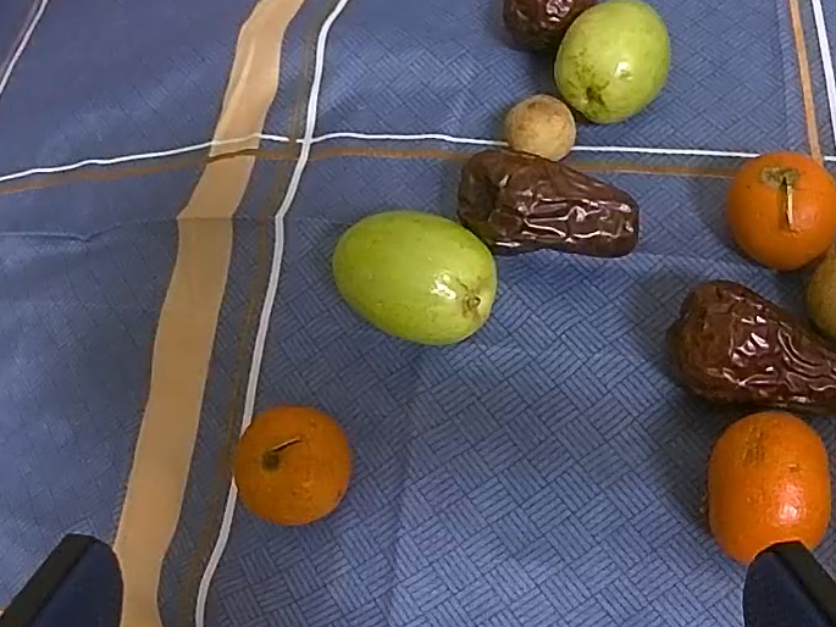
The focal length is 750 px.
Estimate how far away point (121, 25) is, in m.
0.363
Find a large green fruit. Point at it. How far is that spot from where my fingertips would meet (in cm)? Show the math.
Where the fingertips would meet: pixel (423, 514), depth ≈ 13.1 cm
Large green fruit: pixel (416, 273), depth ≈ 21.1 cm
Ahead = object depth − fingertip depth = 21.1 − 13.1 = 8.0 cm
Right of the fingertips ≈ -0.2 cm
Down from the fingertips ≈ -4.8 cm
Distance = √(ahead² + right² + down²) = √(8.0² + (-0.2)² + (-4.8)²) = 9.3 cm
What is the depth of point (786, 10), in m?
0.244
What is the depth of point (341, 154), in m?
0.276
